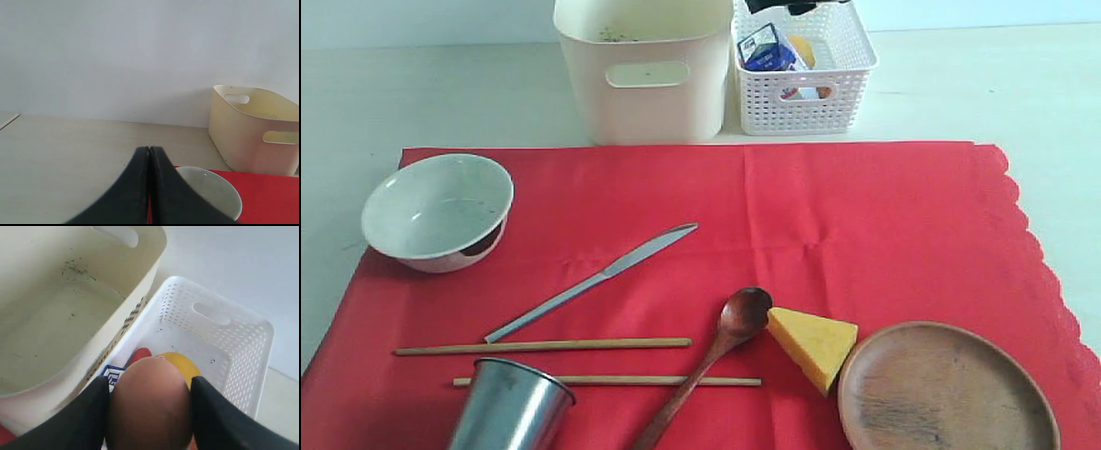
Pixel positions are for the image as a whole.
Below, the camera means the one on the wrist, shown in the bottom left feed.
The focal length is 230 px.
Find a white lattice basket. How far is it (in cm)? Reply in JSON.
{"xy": [236, 343], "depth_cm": 32.1}
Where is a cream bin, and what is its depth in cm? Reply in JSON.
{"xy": [47, 333], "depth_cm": 31.8}
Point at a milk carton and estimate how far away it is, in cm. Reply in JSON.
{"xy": [112, 373], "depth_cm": 20.4}
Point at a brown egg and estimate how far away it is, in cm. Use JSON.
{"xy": [149, 396], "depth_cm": 9.4}
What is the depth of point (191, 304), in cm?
31.4
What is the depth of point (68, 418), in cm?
7.8
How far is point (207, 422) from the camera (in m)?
0.091
